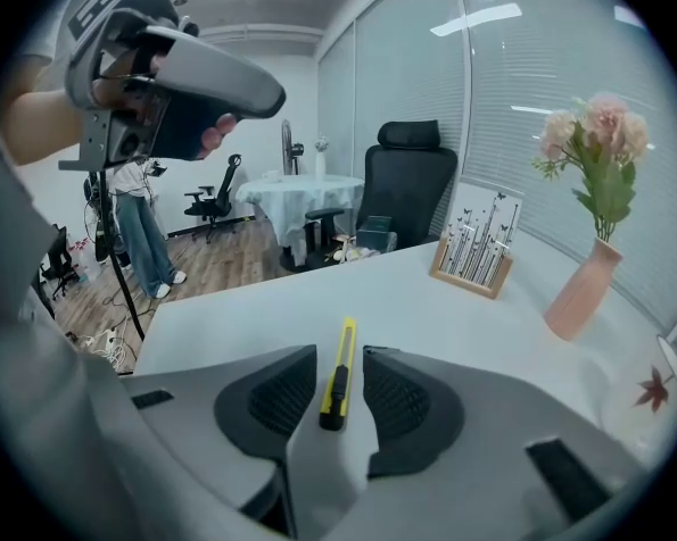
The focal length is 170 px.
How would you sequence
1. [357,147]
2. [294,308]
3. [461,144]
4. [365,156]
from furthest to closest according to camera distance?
[357,147]
[365,156]
[461,144]
[294,308]

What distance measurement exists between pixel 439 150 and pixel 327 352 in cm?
96.9

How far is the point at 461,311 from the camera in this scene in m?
0.18

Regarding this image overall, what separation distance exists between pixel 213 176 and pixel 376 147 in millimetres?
2408

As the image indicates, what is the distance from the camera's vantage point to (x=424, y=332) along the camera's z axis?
16.2 cm

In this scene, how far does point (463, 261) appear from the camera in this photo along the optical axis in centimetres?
21.0

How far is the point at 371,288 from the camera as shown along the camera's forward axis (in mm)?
219

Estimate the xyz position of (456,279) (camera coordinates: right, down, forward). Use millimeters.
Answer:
(169, 14, 216)

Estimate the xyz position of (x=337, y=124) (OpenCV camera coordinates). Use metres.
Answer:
(-0.010, -1.599, 1.507)

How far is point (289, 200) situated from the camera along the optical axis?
35.87 inches

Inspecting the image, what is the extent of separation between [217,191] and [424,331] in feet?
9.68

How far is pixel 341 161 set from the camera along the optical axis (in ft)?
5.46

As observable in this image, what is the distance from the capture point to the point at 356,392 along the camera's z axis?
0.392 ft

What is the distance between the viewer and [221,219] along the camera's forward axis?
236.9 centimetres

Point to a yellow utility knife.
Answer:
[338,374]

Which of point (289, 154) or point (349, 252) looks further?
point (289, 154)

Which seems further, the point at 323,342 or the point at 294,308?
the point at 294,308

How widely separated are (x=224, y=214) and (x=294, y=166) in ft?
3.83
